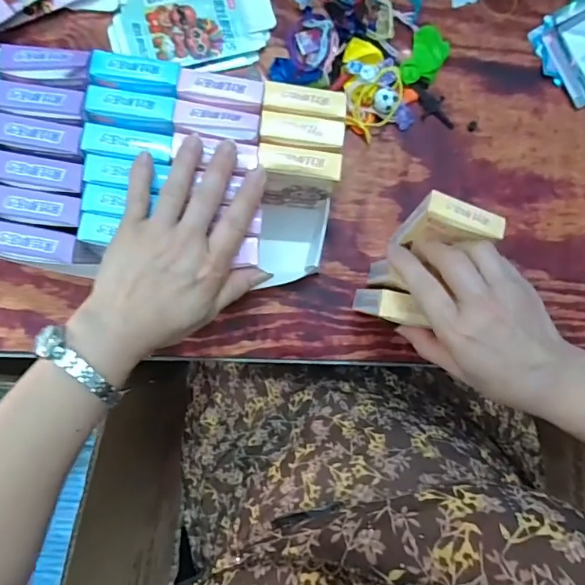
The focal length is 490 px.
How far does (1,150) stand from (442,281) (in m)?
0.34

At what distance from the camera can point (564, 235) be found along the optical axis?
49.8 centimetres

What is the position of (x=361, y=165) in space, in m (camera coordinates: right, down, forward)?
(0.068, -0.125, 0.478)

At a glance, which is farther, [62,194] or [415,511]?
[62,194]

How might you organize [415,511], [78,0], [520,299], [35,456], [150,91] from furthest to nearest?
[78,0], [150,91], [520,299], [35,456], [415,511]

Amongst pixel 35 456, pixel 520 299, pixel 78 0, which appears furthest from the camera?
pixel 78 0

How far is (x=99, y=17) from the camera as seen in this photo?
0.46 metres

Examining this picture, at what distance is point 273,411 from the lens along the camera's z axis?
1.586ft

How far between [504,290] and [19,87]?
0.38 metres

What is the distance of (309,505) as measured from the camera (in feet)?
1.21

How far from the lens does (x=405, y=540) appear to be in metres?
0.23

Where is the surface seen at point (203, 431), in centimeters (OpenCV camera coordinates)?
(-9.2, 14.4, 50.4)

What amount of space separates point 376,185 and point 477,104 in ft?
0.47

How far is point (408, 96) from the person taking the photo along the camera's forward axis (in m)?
0.48

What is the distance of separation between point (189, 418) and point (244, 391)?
76mm

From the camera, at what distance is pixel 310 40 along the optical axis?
18.74 inches

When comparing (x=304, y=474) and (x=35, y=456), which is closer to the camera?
(x=35, y=456)

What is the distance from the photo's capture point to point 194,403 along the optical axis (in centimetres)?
52.1

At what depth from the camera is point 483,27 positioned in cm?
51.4

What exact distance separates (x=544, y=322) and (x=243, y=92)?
0.916 ft

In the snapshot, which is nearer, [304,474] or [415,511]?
[415,511]

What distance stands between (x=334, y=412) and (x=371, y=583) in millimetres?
243

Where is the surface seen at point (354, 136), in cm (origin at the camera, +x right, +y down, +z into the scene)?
(6.1, -15.4, 47.8)
